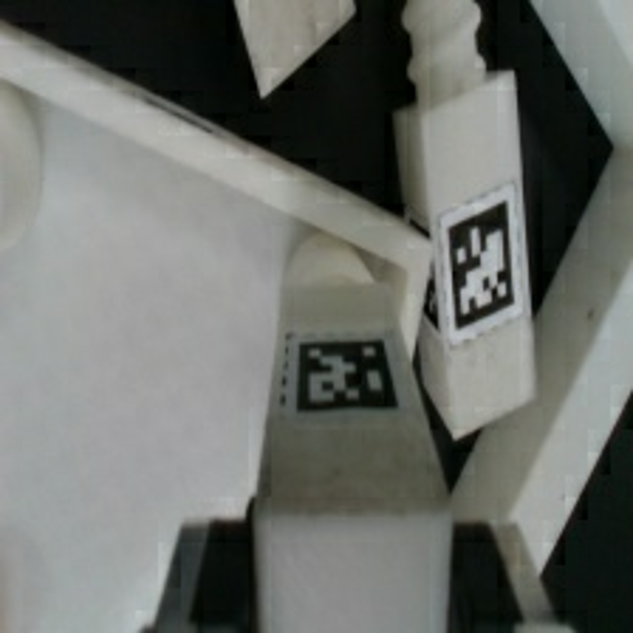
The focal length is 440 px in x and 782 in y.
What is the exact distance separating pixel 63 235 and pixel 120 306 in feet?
0.072

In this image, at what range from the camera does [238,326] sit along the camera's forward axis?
16.4 cm

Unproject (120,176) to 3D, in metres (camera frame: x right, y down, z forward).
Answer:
(-0.068, -0.025, 0.151)

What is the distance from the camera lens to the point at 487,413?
15.7cm

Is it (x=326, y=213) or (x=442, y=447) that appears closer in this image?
(x=326, y=213)

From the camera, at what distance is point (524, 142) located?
0.169 meters

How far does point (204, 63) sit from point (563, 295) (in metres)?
0.141

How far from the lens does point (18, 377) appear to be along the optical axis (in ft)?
0.511

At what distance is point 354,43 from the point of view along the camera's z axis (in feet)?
0.511

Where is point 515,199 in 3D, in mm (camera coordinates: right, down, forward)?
(63, -20, 145)

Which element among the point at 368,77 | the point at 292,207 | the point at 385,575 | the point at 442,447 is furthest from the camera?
the point at 442,447

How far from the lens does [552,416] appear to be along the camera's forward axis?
160 mm

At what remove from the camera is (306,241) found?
0.162m

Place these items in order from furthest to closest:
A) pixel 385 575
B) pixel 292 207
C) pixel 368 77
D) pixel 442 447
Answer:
1. pixel 442 447
2. pixel 368 77
3. pixel 292 207
4. pixel 385 575

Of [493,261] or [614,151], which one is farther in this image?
[614,151]

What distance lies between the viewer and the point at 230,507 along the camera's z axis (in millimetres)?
174

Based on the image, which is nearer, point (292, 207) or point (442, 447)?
point (292, 207)

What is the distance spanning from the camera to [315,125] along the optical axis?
15.8cm

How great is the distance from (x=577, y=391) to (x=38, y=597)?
0.665 feet

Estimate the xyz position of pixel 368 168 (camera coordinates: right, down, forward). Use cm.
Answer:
(1.7, -2.9, 16.3)

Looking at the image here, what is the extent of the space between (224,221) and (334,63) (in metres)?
0.050

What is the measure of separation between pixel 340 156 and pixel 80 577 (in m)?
0.133
